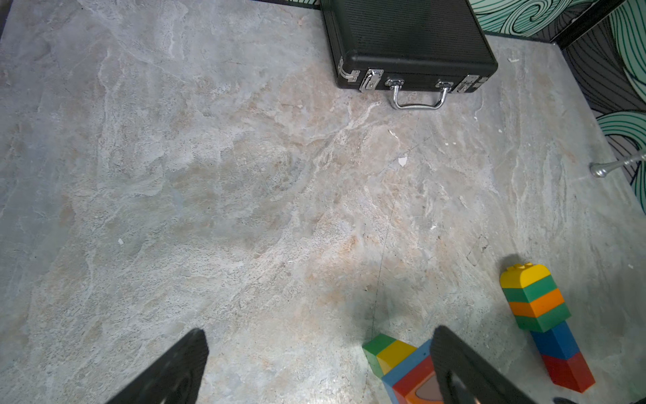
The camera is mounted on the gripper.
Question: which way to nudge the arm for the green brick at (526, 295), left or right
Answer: Right.

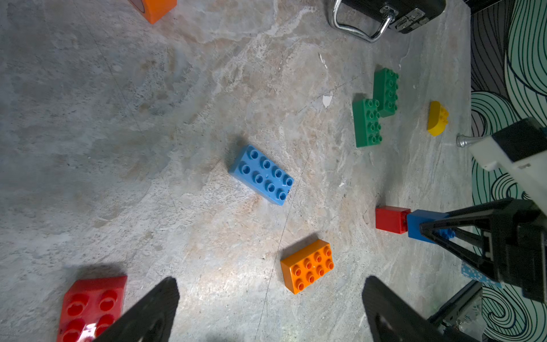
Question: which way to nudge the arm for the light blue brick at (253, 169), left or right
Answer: Left.

